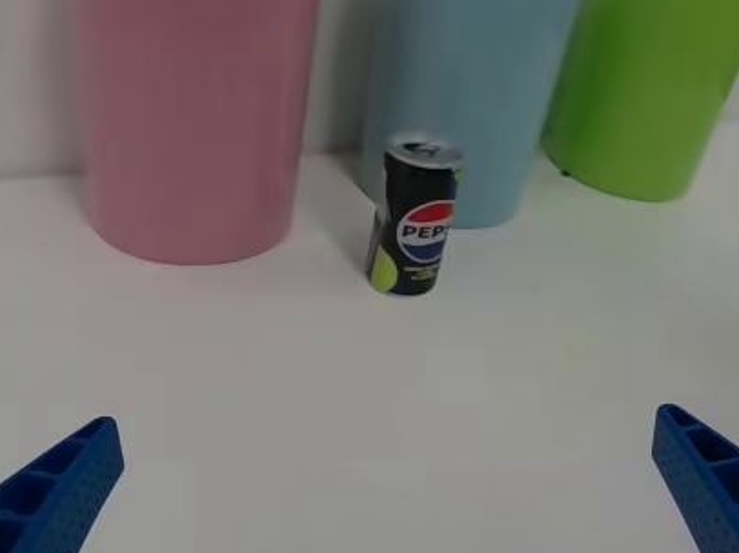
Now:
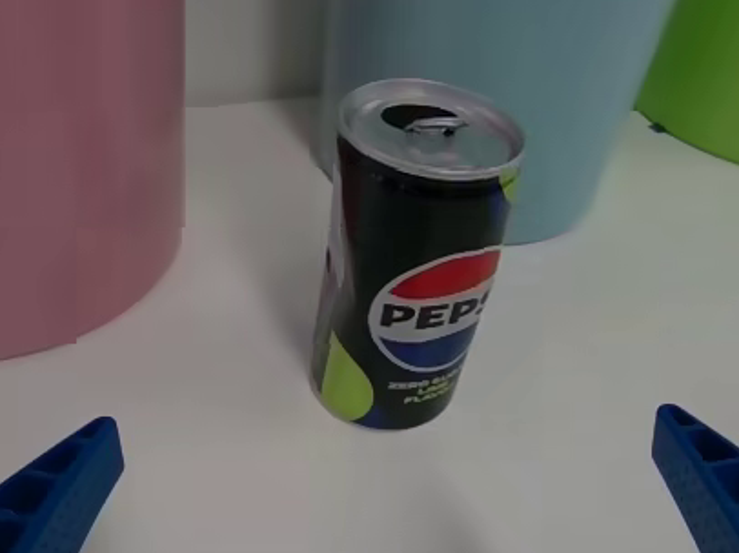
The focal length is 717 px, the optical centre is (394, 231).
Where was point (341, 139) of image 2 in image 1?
[386, 153]
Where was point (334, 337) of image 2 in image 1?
[379, 247]
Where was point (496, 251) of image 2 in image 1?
[451, 203]
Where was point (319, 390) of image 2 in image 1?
[369, 279]
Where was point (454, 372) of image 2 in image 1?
[435, 266]
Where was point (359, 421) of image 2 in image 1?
[390, 290]
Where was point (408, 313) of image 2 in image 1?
[414, 230]
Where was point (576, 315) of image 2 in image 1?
[501, 259]
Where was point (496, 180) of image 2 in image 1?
[450, 170]
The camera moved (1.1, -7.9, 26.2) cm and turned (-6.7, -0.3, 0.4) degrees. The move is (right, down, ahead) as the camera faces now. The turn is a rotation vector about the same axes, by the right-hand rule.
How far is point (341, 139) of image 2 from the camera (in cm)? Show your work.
In image 1: (386, 153)
Lens distortion: small
Without the rotation = (386, 153) rotated by (6.7, 0.3, -0.4) degrees = (389, 67)
Parallax in y = 67 - 139 = -72 px
Pixels from centre = 67 - 231 = -164 px
Depth = (focal length * move down - pixels from centre * move ahead) / parallax = (717 * (-7.9) - (-164) * 26.2) / (-72) = (-5664.3 - (-4296.8)) / (-72) = -1367.5 / (-72) = 19.0 cm
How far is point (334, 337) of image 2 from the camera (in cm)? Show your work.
In image 1: (379, 247)
Lens distortion: small
Without the rotation = (379, 247) rotated by (6.7, 0.3, -0.4) degrees = (383, 163)
Parallax in y = 163 - 337 = -174 px
Pixels from centre = 163 - 231 = -68 px
Depth = (focal length * move down - pixels from centre * move ahead) / parallax = (717 * (-7.9) - (-68) * 26.2) / (-174) = (-5664.3 - (-1781.6)) / (-174) = -3882.7 / (-174) = 22.3 cm
